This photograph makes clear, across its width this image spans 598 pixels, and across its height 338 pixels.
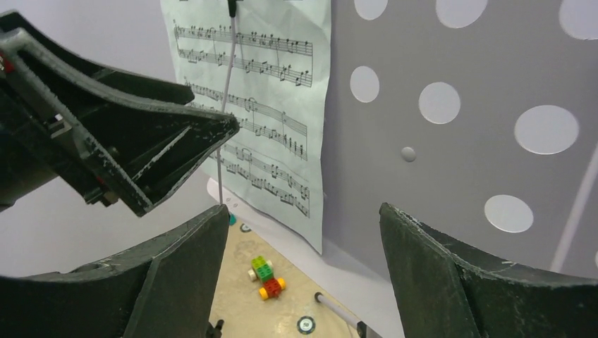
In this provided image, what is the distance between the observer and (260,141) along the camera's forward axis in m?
0.261

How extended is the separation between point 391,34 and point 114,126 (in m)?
0.151

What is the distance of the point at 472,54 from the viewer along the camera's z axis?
12.9 centimetres

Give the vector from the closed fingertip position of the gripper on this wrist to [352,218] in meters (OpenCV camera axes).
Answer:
(0.036, 0.006, 0.069)

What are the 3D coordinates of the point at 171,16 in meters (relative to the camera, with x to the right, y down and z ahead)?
(-0.126, -0.149, 0.288)

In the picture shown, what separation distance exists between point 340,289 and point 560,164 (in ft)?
0.537

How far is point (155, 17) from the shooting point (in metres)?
0.622

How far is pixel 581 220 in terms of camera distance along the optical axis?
122 millimetres

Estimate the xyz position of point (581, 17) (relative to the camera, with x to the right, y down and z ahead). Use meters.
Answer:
(0.094, -0.053, 0.103)

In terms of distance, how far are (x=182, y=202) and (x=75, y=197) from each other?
269 mm

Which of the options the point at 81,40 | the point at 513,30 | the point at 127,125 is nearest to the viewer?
the point at 513,30

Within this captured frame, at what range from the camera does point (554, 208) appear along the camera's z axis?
12.7 centimetres

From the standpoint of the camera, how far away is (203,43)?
269 millimetres

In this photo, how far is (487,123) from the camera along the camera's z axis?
0.444ft

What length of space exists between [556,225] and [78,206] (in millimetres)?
721

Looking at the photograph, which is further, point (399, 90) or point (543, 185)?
point (399, 90)

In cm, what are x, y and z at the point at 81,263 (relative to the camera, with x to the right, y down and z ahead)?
(-45.8, 18.4, 62.0)

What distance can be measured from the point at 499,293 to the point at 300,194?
0.191 m

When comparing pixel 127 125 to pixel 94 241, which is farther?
pixel 94 241

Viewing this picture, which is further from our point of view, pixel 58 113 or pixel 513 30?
pixel 58 113

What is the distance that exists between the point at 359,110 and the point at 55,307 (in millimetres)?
158

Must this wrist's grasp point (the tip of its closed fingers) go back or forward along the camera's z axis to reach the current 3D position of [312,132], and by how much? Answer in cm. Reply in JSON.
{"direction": "forward", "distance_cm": 5.6}

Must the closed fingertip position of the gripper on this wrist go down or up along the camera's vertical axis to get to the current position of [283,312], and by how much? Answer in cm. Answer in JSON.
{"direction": "down", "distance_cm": 28.9}

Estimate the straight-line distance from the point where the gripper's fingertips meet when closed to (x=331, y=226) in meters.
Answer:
0.092

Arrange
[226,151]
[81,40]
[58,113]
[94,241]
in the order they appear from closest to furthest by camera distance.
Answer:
1. [58,113]
2. [226,151]
3. [81,40]
4. [94,241]

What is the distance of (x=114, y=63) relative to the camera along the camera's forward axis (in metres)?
0.581

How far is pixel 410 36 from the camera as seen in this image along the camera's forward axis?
142mm
